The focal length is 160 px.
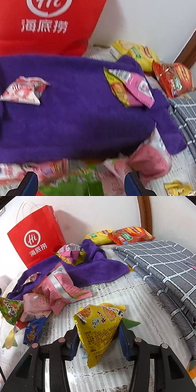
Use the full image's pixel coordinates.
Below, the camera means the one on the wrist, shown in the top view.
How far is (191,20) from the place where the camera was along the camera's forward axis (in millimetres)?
502

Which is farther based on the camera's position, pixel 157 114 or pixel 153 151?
pixel 157 114

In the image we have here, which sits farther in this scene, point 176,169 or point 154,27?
point 154,27

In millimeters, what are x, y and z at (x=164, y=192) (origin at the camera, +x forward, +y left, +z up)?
(213, -116, -147)

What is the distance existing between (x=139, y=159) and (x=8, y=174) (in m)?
0.16

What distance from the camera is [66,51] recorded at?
365 millimetres

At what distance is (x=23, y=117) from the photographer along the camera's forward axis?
8.75 inches

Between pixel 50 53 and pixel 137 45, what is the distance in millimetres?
260

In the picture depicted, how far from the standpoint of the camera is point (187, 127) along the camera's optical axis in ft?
1.05

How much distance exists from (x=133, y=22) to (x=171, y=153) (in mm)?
412

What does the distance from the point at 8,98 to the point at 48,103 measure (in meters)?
0.07

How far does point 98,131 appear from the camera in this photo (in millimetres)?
250

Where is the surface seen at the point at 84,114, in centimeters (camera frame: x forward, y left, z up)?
(26.7, 2.4, -2.7)

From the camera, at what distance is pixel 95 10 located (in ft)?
0.99

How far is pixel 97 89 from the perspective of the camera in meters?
0.33

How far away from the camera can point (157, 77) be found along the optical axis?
0.45 m

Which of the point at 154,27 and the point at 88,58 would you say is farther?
the point at 154,27

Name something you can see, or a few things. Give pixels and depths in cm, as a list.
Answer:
- red paper bag (45, 3): 25.5 cm
- purple towel (63, 114): 25.0 cm
- red-white candy pack (23, 91): 24.0 cm
- pink-yellow pack (130, 86): 27.4 cm
